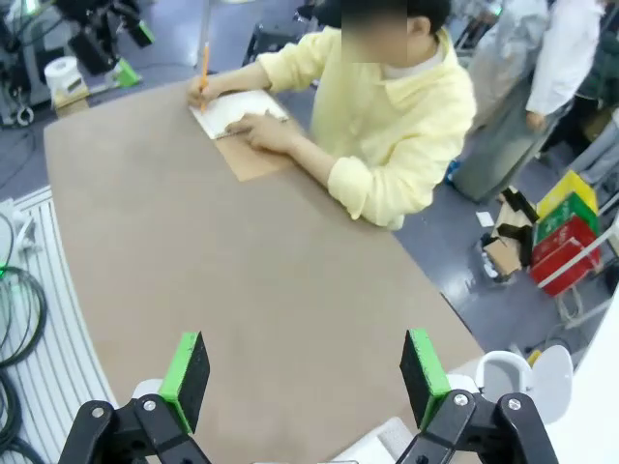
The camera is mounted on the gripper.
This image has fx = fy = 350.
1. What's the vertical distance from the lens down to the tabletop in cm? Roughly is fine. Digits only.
54
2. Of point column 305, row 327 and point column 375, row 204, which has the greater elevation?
point column 375, row 204
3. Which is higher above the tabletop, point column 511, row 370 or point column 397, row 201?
point column 511, row 370
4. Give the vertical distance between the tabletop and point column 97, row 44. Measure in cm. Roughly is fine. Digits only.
35
